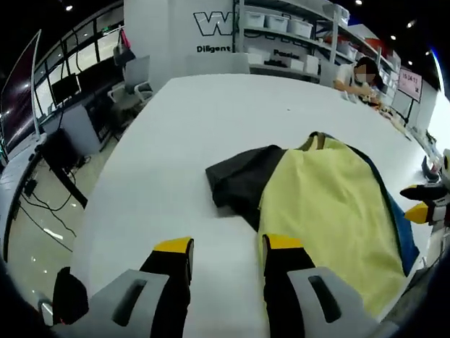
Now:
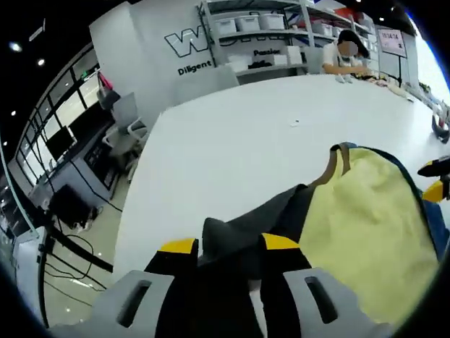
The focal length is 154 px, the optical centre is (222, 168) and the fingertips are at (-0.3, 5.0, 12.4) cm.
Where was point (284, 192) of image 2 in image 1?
[259, 148]
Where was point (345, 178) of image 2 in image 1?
[315, 152]
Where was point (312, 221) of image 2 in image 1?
[281, 171]
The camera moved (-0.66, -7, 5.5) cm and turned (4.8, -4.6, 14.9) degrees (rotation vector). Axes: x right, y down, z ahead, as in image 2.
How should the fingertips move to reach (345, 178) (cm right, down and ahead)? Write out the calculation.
Match in image 1: (315, 152)
Lens distortion: too large to triangulate
Depth ≈ 18.0 cm
Right of the camera ≈ 18.9 cm
Down from the camera ≈ 1.5 cm
From the fingertips = (right, down, depth) - fingertips = (18.9, 1.5, 18.0) - (-0.3, 5.0, 12.4) = (19.2, -3.5, 5.6) cm
Between the fingers? no
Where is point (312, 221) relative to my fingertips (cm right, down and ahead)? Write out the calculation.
Match in image 1: (281, 171)
Lens distortion: too large to triangulate
Depth ≈ 16.6 cm
Right of the camera ≈ 11.7 cm
Down from the camera ≈ 6.8 cm
From the fingertips = (right, down, depth) - fingertips = (11.7, 6.8, 16.6) - (-0.3, 5.0, 12.4) = (12.0, 1.8, 4.2) cm
Between the fingers? no
